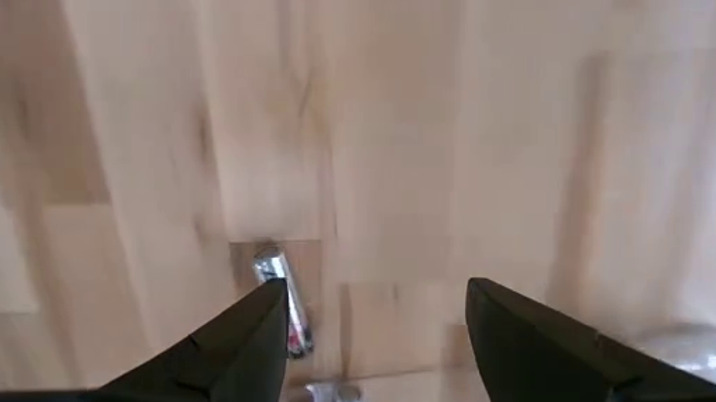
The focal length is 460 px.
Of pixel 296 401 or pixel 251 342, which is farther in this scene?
pixel 296 401

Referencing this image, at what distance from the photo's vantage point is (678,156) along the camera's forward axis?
0.172 meters

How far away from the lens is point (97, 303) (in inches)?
7.40

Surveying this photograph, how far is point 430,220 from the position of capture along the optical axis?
0.179 metres

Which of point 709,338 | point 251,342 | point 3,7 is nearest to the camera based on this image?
point 251,342

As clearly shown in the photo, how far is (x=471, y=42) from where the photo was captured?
155mm

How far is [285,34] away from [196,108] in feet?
0.133

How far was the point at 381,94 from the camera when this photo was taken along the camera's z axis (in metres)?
0.161

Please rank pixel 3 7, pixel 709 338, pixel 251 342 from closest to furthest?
pixel 251 342 < pixel 3 7 < pixel 709 338

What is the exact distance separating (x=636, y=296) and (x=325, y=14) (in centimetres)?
16.9

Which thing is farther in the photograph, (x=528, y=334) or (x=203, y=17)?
(x=203, y=17)

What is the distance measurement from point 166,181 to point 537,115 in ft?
0.453

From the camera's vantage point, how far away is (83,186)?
0.555ft

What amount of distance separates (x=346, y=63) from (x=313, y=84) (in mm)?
14

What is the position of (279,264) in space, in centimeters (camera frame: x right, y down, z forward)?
(-3.2, 2.5, 18.1)

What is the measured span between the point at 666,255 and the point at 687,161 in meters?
0.039

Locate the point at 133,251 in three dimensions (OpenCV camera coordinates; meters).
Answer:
(-0.091, 0.020, 0.180)

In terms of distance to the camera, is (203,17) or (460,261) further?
(460,261)

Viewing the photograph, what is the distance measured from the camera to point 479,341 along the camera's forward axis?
9.8cm

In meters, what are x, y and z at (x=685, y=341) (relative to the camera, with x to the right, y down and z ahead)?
(0.145, 0.062, 0.203)

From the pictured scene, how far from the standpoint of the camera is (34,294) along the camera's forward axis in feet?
0.609

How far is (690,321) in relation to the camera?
199 mm

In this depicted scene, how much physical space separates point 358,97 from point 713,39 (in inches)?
4.73
